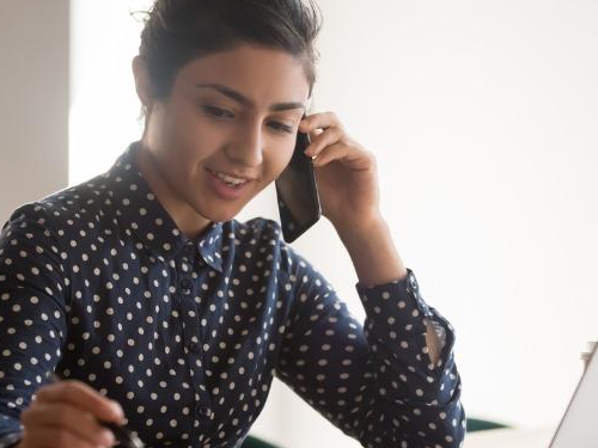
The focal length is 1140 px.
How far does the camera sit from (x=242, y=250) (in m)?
1.62

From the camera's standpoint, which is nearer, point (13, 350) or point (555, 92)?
point (13, 350)

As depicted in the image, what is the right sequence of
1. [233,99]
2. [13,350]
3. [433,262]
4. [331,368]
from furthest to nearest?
[433,262]
[331,368]
[233,99]
[13,350]

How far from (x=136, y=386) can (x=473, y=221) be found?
1931 millimetres

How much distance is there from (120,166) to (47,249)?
0.23m

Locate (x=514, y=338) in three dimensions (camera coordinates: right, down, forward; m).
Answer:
(0.58, 0.31, 3.11)

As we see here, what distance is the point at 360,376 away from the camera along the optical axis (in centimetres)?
166

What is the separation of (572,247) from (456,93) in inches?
21.9

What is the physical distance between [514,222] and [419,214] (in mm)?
311

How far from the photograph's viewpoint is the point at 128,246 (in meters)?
1.44

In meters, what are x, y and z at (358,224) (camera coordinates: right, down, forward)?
(0.08, 0.00, 1.61)

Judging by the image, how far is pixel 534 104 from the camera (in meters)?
3.05

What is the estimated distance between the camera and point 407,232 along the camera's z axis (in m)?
3.32

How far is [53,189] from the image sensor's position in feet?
8.88

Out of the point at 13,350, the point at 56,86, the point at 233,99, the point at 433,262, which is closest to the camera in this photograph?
the point at 13,350

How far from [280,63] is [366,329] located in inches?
16.4

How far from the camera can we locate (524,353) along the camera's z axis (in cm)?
309

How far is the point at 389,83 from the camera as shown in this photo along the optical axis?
338 centimetres

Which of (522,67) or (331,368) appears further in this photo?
(522,67)

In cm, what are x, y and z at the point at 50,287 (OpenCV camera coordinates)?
(-28, 7, 128)

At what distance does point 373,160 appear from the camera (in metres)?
1.64

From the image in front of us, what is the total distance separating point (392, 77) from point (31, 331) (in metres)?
2.31

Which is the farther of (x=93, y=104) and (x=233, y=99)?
(x=93, y=104)
